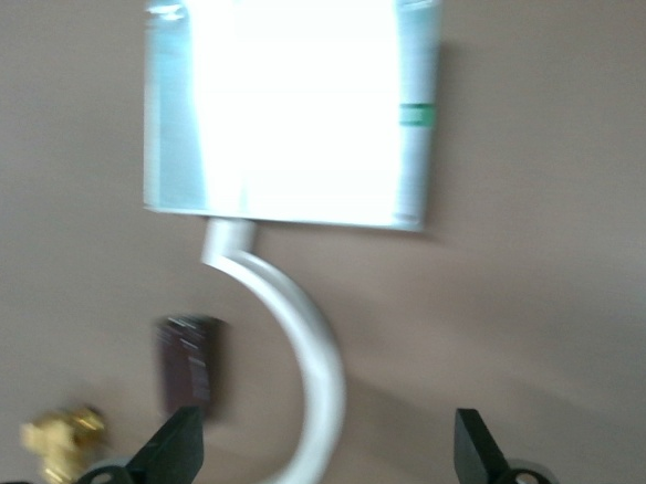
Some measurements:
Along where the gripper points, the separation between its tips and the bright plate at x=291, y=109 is 3.7 cm.
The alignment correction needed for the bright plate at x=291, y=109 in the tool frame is 1.8 cm left and 13.0 cm up.
